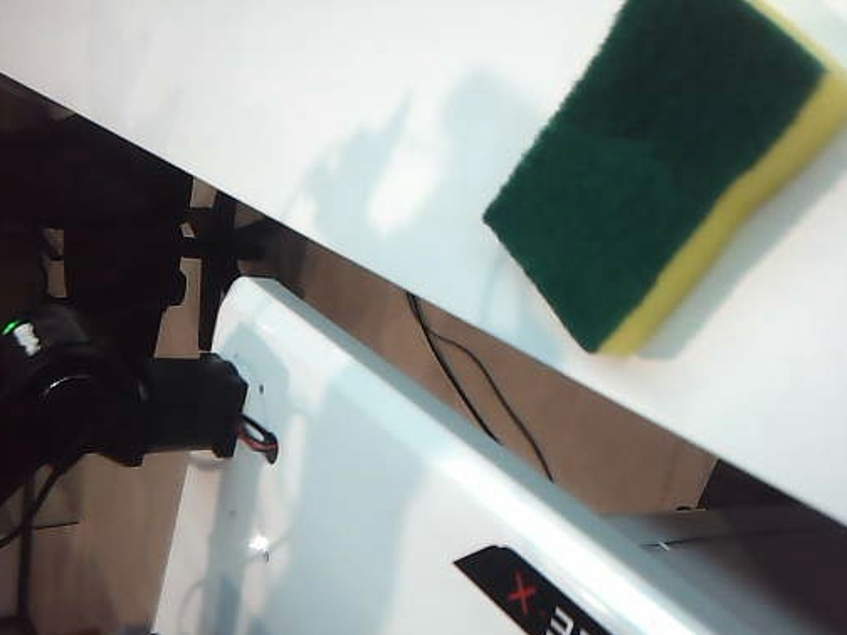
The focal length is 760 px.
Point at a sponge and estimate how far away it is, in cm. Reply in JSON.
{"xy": [706, 101], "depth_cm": 21.3}
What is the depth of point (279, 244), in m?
1.99
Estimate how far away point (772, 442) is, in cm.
23.2
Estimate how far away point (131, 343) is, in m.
1.72
